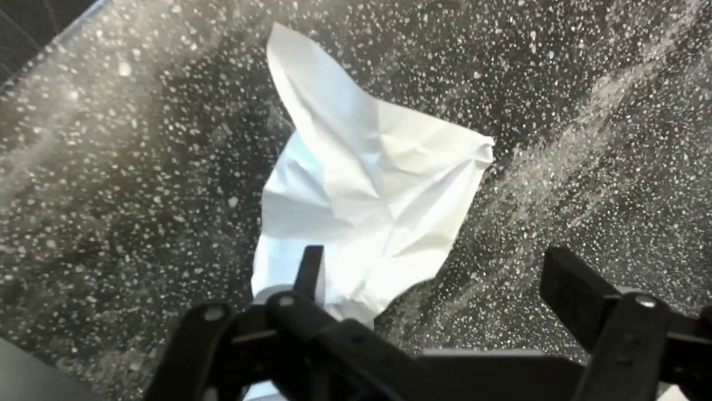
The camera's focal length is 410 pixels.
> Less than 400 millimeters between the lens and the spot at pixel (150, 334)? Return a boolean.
true
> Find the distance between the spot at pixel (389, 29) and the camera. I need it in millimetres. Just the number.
202
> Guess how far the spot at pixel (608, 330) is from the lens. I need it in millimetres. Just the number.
95
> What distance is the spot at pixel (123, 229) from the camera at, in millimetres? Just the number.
191
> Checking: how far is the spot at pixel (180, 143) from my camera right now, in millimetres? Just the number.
188
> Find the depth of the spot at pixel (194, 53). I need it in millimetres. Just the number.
180
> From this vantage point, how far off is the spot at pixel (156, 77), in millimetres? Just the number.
178
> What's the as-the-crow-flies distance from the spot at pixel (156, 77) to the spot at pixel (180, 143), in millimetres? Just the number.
30
